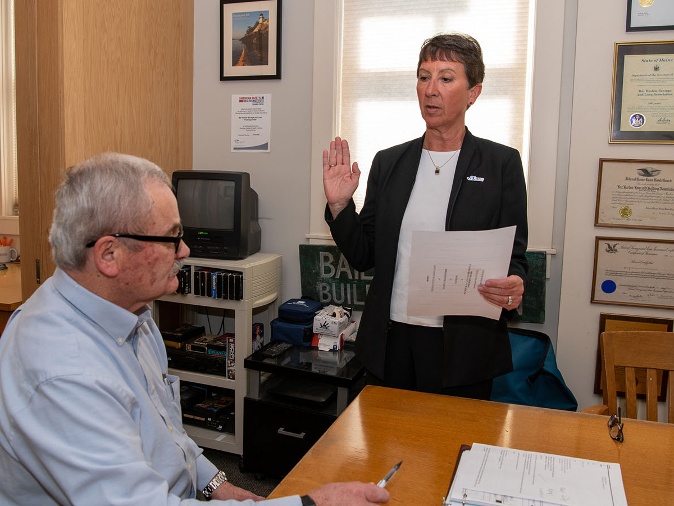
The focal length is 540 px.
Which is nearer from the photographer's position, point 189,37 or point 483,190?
point 483,190

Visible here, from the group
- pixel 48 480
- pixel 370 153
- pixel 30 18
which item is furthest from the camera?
pixel 370 153

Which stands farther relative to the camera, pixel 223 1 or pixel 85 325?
pixel 223 1

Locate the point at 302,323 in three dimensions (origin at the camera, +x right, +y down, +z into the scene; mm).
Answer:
(-176, 356, 2717)

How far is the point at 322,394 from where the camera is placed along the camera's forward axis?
247 centimetres

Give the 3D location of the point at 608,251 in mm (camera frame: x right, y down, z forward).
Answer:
(1229, -6, 2475)

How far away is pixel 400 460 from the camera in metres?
1.13

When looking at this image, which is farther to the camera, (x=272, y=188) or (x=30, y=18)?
(x=272, y=188)

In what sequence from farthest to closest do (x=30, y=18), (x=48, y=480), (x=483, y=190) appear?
1. (x=30, y=18)
2. (x=483, y=190)
3. (x=48, y=480)

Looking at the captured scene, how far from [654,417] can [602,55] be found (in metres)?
1.62

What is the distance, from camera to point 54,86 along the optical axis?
7.23ft

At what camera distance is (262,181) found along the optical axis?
302 cm

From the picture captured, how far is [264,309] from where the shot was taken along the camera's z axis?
3.02m

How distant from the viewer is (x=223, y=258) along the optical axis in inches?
107

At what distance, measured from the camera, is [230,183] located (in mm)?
2671

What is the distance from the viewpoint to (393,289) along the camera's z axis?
67.2 inches

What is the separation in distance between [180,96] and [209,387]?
165 centimetres

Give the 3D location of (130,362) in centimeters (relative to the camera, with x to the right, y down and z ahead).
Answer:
(-39, 21, 101)

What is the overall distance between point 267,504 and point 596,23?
2435 millimetres

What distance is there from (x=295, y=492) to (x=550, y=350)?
1813mm

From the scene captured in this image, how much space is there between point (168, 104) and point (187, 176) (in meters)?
0.53

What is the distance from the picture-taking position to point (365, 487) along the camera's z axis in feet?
3.10

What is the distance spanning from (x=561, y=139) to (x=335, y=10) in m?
1.29
